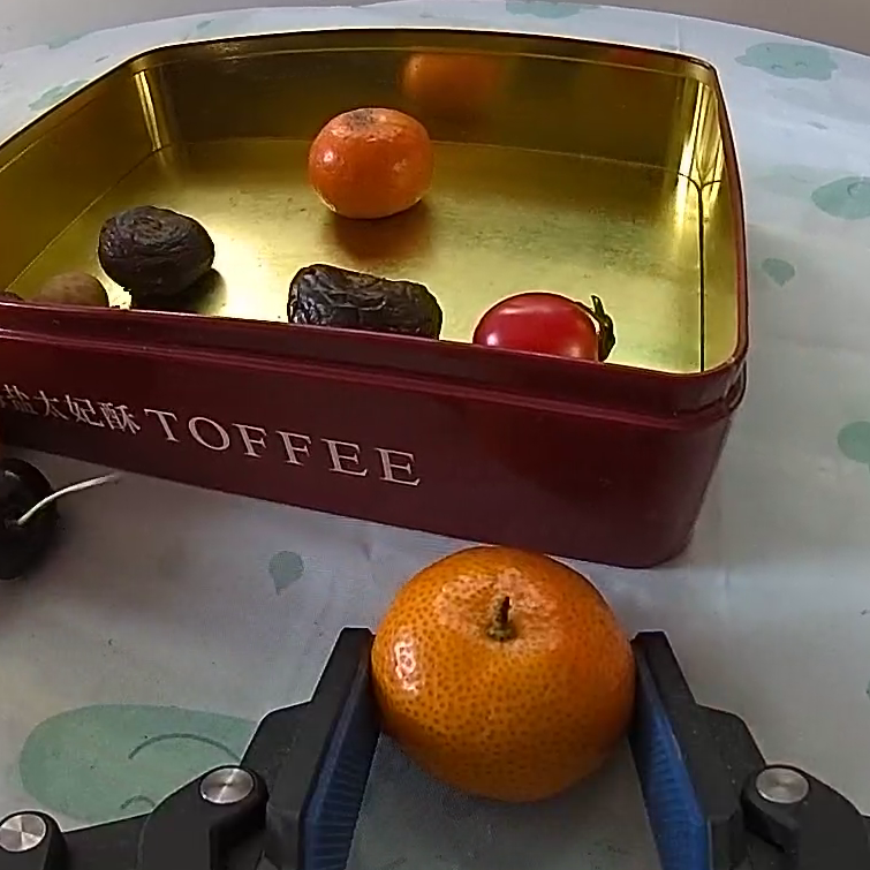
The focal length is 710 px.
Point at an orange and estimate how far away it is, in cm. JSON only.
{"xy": [504, 681], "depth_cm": 9.5}
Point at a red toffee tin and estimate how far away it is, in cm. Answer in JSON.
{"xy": [300, 456], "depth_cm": 13.8}
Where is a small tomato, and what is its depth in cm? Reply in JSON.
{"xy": [538, 327], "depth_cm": 15.3}
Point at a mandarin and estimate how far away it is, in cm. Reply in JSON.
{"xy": [371, 163], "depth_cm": 20.2}
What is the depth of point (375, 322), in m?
0.151
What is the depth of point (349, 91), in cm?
25.0
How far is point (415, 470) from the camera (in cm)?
13.3
